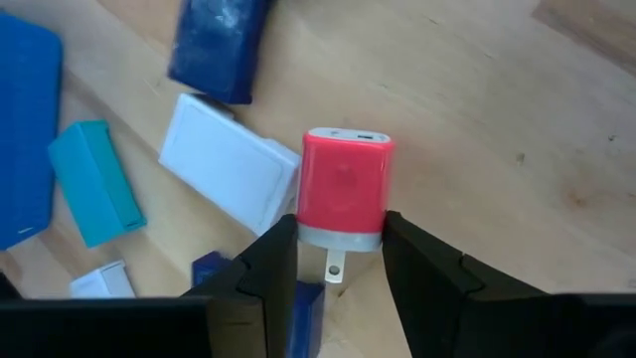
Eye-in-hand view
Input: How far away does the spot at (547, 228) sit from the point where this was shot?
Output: 10.4 centimeters
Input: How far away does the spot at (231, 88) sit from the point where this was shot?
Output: 12.7 centimeters
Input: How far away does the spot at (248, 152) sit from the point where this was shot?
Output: 12.6 centimeters
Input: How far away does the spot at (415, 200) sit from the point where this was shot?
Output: 11.9 centimeters
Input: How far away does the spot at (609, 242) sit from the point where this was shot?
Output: 9.8 centimeters
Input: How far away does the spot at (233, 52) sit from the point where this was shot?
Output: 12.3 centimeters
